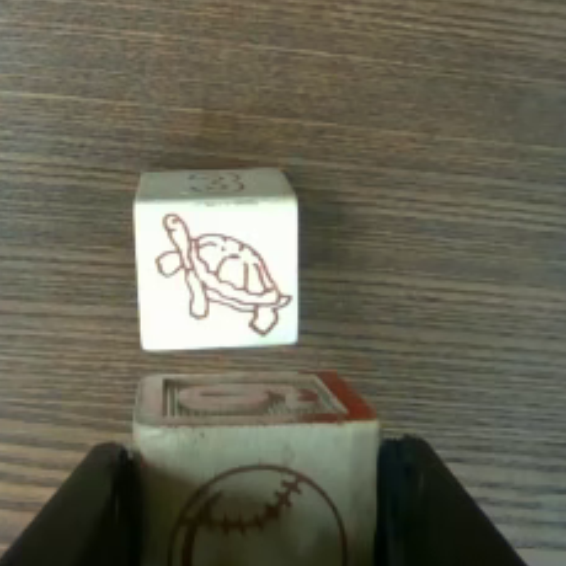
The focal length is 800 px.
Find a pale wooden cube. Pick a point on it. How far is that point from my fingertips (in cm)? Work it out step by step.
Where the fingertips would meet: at (251, 486), depth ≈ 9.5 cm
Pale wooden cube: at (254, 444), depth ≈ 9.2 cm
Ahead = object depth − fingertip depth = 9.2 − 9.5 = -0.3 cm
Right of the fingertips ≈ 0.0 cm
Down from the fingertips ≈ -0.6 cm
Total distance = √(ahead² + right² + down²) = √((-0.3)² + 0.0² + (-0.6)²) = 0.7 cm
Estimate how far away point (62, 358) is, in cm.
18.2
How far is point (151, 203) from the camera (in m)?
0.147
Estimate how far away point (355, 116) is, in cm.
17.4
